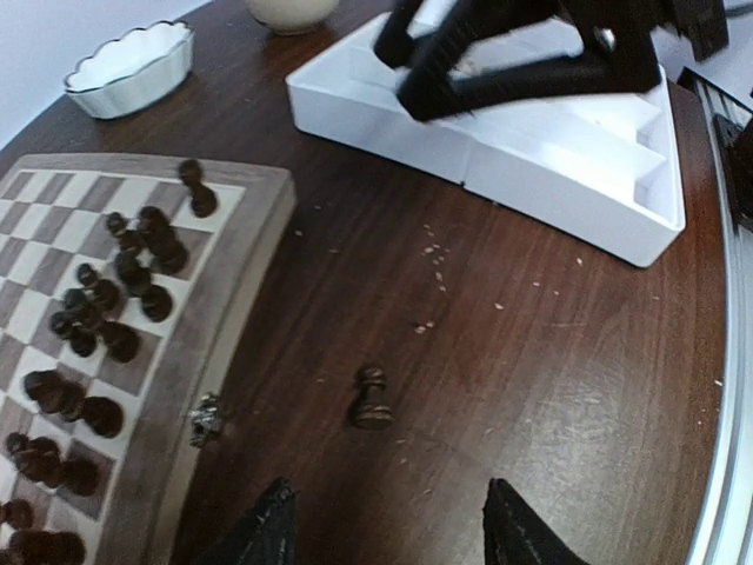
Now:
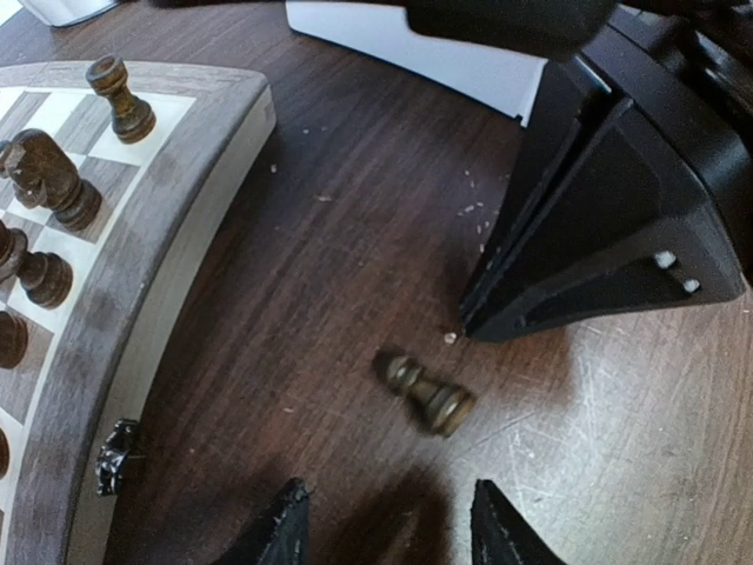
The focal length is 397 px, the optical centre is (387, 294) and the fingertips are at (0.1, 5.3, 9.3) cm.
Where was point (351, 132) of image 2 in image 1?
[348, 205]
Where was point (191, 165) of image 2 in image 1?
[248, 232]
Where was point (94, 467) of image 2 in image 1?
[191, 424]
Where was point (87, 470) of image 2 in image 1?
[185, 426]
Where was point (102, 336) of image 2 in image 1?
[198, 337]
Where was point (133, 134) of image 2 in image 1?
[205, 211]
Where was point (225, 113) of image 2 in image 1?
[266, 198]
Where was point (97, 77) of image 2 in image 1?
[185, 174]
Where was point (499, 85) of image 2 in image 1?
[445, 163]
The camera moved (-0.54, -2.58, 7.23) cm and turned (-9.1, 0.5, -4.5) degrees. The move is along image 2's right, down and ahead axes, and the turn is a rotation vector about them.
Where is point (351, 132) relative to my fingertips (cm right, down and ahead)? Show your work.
In image 1: (348, 205)
Lens distortion: small
Corrected for the turn = (348, 205) rotated by (9.1, -0.5, 4.5) degrees = (352, 133)
Shift in x = 352 - 351 = 1 px, too small to triangulate
Depth ≈ 15.0 cm
Right of the camera ≈ -1.5 cm
Down from the camera ≈ -6.5 cm
From the fingertips = (right, down, depth) - fingertips = (-1.5, -6.5, 15.0) - (0.1, 5.3, 9.3) = (-1.6, -11.8, 5.7) cm
If I closed now, would that point be between the fingertips? no
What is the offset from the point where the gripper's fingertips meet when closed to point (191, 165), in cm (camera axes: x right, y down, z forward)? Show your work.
In image 1: (248, 232)
Lens distortion: too large to triangulate
Depth ≈ 11.2 cm
Right of the camera ≈ -6.3 cm
Down from the camera ≈ -4.1 cm
From the fingertips = (right, down, depth) - fingertips = (-6.3, -4.1, 11.2) - (0.1, 5.3, 9.3) = (-6.4, -9.4, 1.9) cm
If I closed now, would that point be between the fingertips? no
